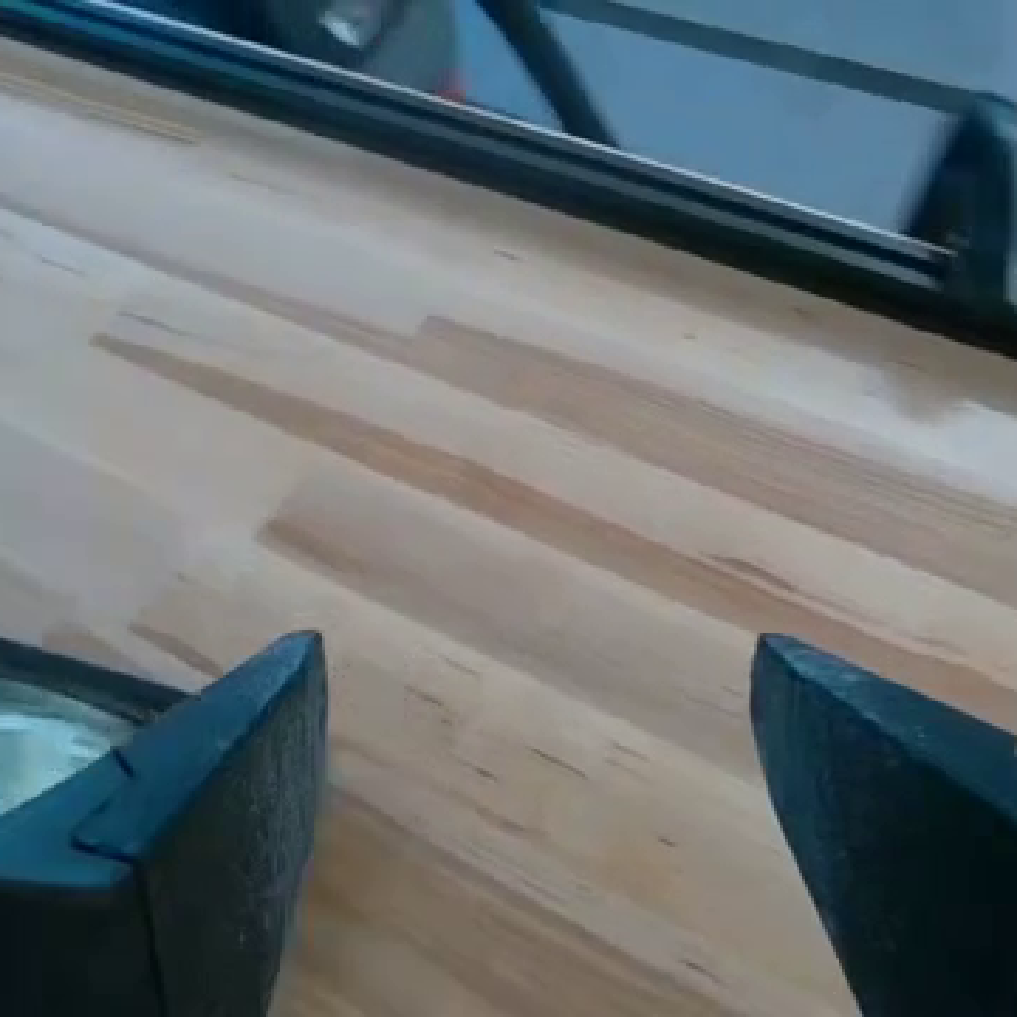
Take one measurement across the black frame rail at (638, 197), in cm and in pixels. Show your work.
Physical span: about 2.8 cm
Edge pixels: (628, 231), (649, 163)
Apparent span = sqrt((649 - 628)^2 + (231 - 163)^2) = 71 px
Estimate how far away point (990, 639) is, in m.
0.284
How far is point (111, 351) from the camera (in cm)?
36.6
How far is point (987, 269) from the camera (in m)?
0.315
